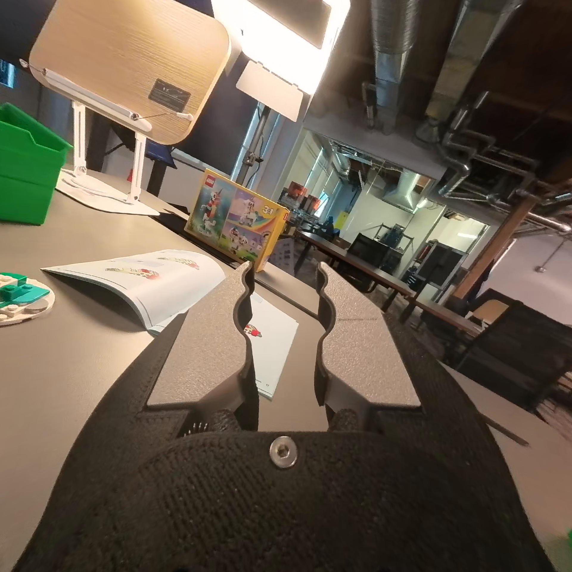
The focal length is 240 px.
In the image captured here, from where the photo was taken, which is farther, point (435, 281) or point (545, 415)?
point (545, 415)

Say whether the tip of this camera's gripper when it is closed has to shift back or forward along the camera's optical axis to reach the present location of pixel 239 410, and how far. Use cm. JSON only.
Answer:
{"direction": "forward", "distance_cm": 2.8}

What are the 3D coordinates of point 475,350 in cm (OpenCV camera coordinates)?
(131.0, 44.5, 165.6)

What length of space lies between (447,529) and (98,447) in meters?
0.071

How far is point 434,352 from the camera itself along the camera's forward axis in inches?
135.93

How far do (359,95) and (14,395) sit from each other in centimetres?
570.1

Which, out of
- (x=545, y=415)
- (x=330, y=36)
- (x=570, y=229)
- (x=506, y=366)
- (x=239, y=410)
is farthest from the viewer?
(x=570, y=229)

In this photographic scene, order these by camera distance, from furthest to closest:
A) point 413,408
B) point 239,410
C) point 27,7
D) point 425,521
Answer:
point 27,7 > point 239,410 > point 413,408 > point 425,521

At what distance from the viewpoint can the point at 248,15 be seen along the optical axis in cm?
40.8

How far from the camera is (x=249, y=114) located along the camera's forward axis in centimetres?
219.2

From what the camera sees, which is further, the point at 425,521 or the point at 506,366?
the point at 506,366

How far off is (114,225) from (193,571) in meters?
0.469

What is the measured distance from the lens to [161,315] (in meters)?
0.234

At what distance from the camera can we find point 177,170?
320.5 centimetres

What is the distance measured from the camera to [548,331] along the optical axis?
144.0 centimetres

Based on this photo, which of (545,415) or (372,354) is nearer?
(372,354)

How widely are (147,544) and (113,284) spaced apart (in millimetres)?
225

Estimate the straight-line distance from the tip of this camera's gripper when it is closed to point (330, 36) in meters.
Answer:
0.498

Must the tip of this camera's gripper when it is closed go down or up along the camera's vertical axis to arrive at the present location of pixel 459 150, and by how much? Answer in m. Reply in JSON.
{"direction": "up", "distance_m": 2.261}

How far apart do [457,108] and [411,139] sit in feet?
3.538

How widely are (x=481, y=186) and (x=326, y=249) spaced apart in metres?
4.239

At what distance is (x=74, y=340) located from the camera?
175 millimetres

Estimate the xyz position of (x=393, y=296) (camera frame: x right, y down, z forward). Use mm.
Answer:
(1084, 104, 2429)

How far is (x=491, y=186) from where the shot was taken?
4.419 m

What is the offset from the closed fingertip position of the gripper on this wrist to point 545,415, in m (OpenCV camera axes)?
(3.384, 1.697, 2.974)

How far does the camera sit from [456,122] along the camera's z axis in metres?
3.303

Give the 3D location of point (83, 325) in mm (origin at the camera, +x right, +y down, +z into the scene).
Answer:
(-160, 31, 190)
